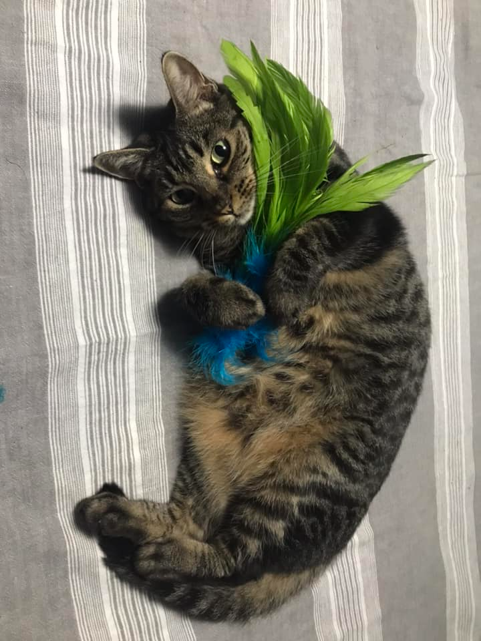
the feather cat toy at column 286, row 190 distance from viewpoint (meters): 0.436
